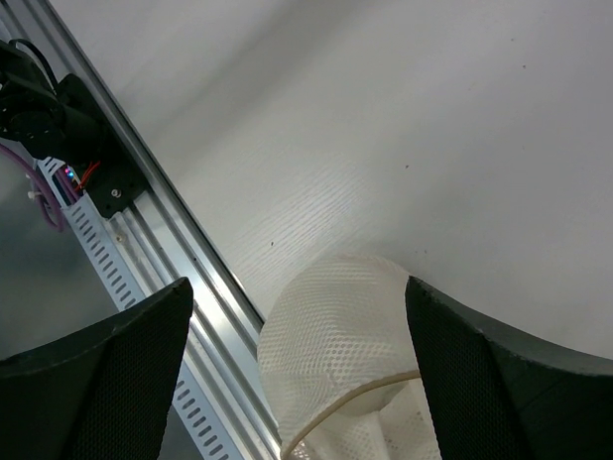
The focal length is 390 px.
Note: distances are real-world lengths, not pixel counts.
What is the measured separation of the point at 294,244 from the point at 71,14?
1.486 ft

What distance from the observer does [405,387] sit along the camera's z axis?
353 millimetres

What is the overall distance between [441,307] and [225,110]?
1.268 ft

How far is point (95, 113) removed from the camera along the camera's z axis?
1.550 feet

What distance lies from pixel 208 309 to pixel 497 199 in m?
0.307

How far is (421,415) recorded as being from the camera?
347 millimetres

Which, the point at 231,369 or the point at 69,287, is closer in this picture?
the point at 231,369

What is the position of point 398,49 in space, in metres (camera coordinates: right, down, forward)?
(0.093, -0.183, 0.391)

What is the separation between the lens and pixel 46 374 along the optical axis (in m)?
0.064

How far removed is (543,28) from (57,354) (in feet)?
1.443

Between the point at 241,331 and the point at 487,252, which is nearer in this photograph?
the point at 487,252

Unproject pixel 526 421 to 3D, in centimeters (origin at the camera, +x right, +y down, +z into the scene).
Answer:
(4.0, 3.5, 6.9)

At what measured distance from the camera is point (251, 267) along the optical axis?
1.343 ft

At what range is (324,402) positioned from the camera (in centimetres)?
26.1

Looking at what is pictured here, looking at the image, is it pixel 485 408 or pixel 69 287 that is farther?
pixel 69 287

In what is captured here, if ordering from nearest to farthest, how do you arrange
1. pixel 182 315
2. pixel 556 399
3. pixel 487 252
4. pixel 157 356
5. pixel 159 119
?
pixel 556 399 < pixel 157 356 < pixel 182 315 < pixel 487 252 < pixel 159 119

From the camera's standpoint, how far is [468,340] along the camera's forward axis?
0.306 ft

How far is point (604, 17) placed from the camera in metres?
0.343

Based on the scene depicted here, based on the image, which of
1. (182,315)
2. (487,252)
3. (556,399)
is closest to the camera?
(556,399)

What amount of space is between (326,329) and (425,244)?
13.3cm

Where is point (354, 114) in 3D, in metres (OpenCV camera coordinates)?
(0.049, -0.118, 0.396)

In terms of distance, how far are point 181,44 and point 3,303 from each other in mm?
405

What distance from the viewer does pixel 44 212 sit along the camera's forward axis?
0.493 metres
